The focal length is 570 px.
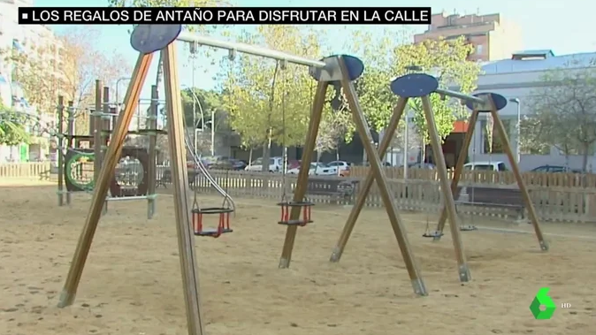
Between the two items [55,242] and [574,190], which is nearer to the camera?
[55,242]

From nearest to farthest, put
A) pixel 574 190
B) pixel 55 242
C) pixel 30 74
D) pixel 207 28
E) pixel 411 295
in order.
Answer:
pixel 411 295 < pixel 55 242 < pixel 574 190 < pixel 207 28 < pixel 30 74

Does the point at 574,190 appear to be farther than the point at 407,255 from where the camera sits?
Yes

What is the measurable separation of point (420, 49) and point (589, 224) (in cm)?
1392

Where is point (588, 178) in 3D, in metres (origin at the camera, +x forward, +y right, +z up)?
(12.95, 6.57, -0.24)

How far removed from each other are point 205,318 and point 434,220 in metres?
9.05

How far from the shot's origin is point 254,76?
21.0 m

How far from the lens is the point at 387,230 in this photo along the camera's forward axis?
35.8 ft

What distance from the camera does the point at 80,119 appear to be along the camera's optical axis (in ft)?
132

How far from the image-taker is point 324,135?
34.6 meters

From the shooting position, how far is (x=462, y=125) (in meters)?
28.5

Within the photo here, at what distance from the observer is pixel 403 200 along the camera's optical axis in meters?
15.3

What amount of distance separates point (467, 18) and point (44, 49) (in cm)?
5110

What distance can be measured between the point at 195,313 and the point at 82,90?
109 ft

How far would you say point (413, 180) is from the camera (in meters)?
14.9

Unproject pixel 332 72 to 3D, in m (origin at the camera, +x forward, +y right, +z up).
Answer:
(6.55, 0.39, 1.08)

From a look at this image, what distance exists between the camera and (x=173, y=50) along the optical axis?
4639 millimetres

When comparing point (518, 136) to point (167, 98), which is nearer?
point (167, 98)

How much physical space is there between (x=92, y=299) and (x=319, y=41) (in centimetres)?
1786

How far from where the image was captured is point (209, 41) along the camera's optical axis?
5.32 meters

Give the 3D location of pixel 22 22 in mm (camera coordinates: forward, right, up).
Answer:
(7046, -3370, 1775)

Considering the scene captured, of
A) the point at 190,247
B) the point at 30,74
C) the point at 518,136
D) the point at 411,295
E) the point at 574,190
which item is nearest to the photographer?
the point at 190,247

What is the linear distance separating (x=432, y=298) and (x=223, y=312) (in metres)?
2.06
